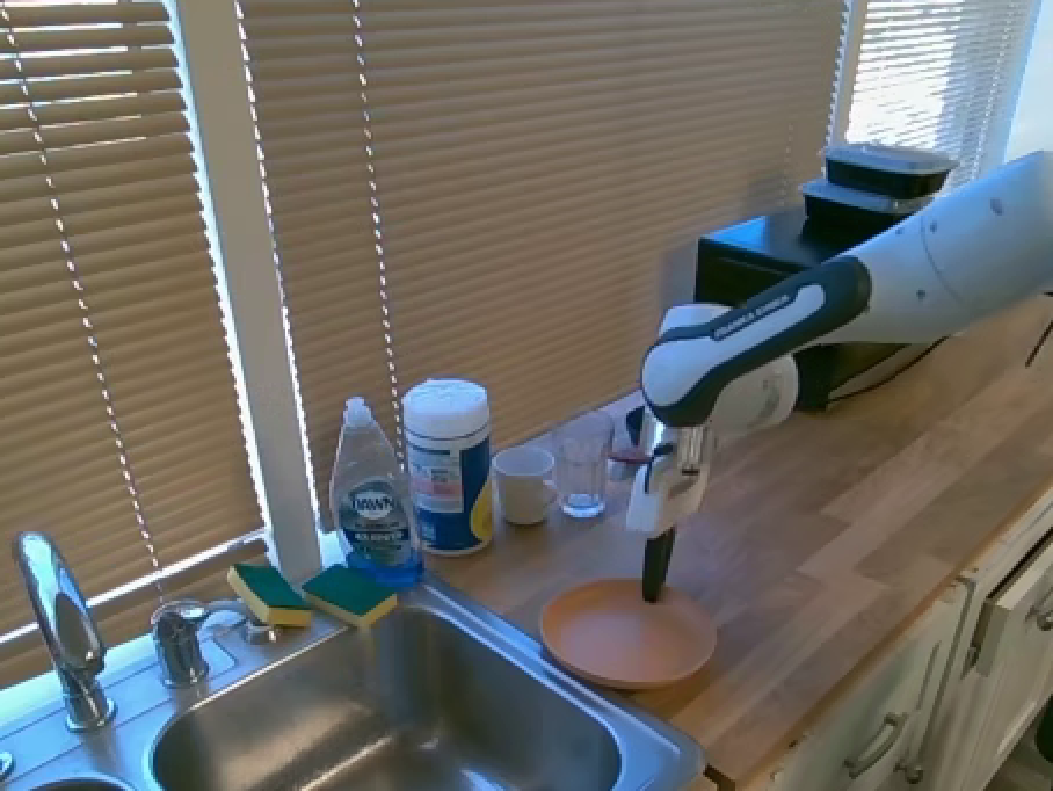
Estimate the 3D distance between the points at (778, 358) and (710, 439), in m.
0.211
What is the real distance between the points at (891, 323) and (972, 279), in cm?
7.3
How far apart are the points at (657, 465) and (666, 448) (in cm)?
3.3
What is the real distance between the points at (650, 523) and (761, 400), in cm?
17.4
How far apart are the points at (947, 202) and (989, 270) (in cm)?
6.9
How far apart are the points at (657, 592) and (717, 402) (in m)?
0.286
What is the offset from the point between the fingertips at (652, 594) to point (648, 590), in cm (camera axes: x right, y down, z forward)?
-0.7, -0.7, -1.0
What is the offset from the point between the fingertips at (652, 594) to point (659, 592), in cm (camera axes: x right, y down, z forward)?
0.7, -0.4, -1.3
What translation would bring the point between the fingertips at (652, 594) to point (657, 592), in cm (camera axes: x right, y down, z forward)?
0.3, -0.4, -1.5
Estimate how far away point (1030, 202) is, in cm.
70.5
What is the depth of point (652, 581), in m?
1.102
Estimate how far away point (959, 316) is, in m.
0.783
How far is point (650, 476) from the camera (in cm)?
100.1
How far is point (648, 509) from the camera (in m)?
1.002
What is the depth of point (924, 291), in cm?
77.5
